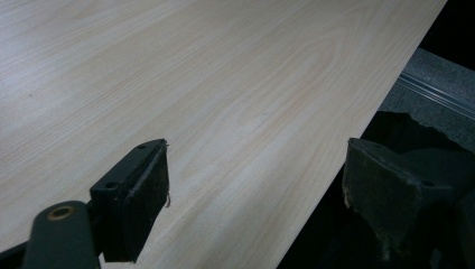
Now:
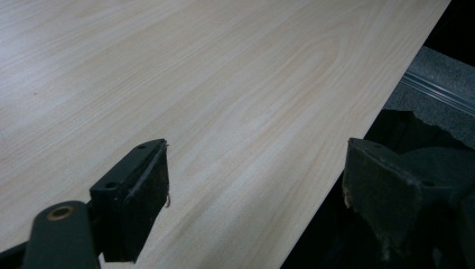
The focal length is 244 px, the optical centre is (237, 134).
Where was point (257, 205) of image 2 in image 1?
[252, 207]
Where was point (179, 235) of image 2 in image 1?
[175, 237]
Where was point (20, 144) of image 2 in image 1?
[15, 145]
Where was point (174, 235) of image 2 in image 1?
[169, 237]
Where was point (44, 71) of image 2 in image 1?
[40, 72]
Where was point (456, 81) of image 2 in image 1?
[452, 83]
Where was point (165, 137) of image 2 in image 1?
[164, 137]
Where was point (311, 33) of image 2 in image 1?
[308, 35]
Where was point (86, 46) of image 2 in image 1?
[83, 48]
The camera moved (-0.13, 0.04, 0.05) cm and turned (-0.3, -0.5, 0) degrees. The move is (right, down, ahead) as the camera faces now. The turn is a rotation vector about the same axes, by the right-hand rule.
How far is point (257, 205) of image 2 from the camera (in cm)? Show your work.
In image 1: (252, 207)
Lens distortion: small
Without the rotation = (252, 207) rotated by (0.3, 0.5, 0) degrees = (254, 206)
Shift in x = 254 - 257 = -3 px, too small to triangulate
Depth by eye ≈ 13.0 cm
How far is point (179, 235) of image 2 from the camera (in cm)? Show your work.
In image 1: (175, 237)
Lens distortion: small
Without the rotation = (175, 237) rotated by (0.3, 0.5, 0) degrees = (177, 235)
Shift in x = 177 - 179 = -2 px, too small to triangulate
Depth by eye ≈ 11.9 cm
